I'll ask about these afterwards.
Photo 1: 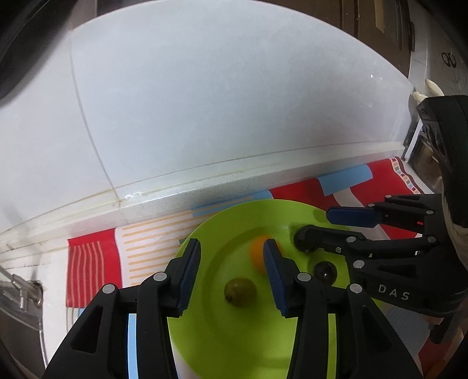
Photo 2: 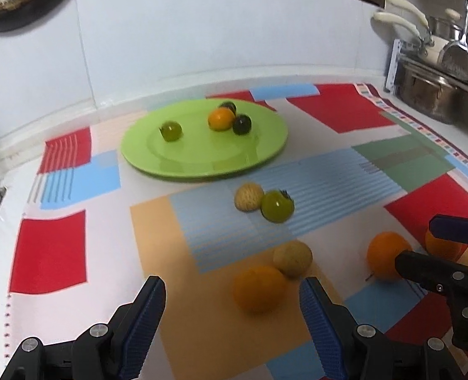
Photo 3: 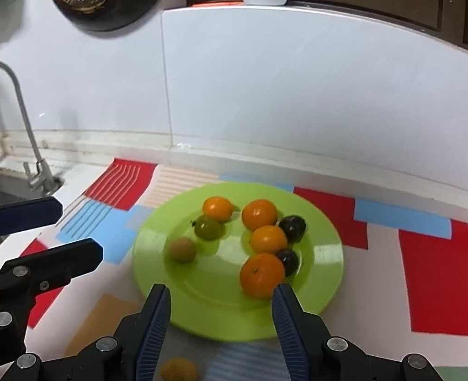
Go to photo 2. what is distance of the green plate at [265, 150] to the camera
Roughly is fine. The camera sees the green plate at [265, 150] at a depth of 29 cm.
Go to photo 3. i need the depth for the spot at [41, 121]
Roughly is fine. The photo places the spot at [41, 121] at a depth of 47 cm.
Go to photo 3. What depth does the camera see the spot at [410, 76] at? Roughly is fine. Looking through the camera, the spot at [410, 76] is about 26 cm away.
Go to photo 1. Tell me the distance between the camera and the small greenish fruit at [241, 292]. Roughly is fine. The small greenish fruit at [241, 292] sits 13 cm from the camera.
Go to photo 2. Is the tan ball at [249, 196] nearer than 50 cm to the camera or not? Yes
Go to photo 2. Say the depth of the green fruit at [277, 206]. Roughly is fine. The green fruit at [277, 206] sits 21 cm from the camera.
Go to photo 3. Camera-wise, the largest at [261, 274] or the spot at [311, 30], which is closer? Measured from the camera, the closer of the largest at [261, 274] and the spot at [311, 30] is the largest at [261, 274].
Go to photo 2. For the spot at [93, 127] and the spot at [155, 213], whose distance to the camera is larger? Comparing how far the spot at [93, 127] and the spot at [155, 213] are from the camera, the farther is the spot at [93, 127].
